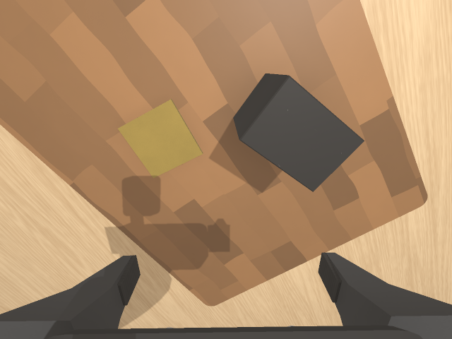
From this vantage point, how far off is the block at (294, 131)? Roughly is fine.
0.17 meters

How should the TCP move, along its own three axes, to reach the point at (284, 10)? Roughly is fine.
right 0.05 meters, up 0.15 meters, forward 0.16 meters

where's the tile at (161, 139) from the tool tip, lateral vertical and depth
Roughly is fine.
left 0.08 meters, up 0.02 meters, forward 0.16 meters

